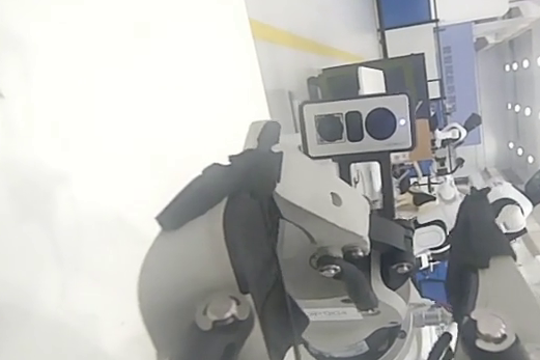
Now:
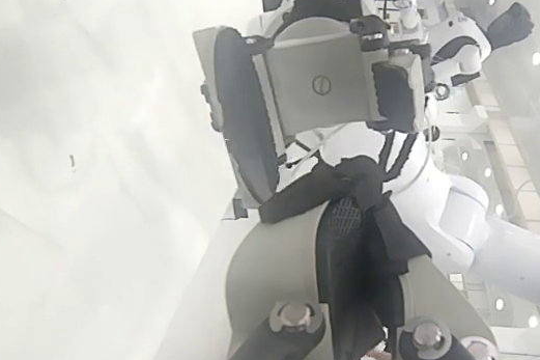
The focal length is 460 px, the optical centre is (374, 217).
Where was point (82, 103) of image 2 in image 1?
[79, 347]
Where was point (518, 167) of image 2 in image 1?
out of view
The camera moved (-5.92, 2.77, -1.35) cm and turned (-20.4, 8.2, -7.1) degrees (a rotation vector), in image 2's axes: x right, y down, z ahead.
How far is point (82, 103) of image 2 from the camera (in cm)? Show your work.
In image 1: (79, 347)
Lens distortion: small
With the camera's turn undone = (79, 347) rotated by (20.4, -8.2, 7.1) degrees = (-21, 140)
Disparity in x = -21 - 82 = -103 px
Pixels from centre = -21 - 374 = -395 px
Depth = (focal length × move right - pixels from centre × move ahead) / disparity = (460 × (-5.92) - (-395) × (-1.35)) / (-103) = (-2723.2 - 533.25) / (-103) = -3256.45 / (-103) = 31.6 cm
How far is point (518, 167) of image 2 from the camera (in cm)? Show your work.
In image 1: out of view, so can't triangulate
Estimated depth ≈ 620.4 cm
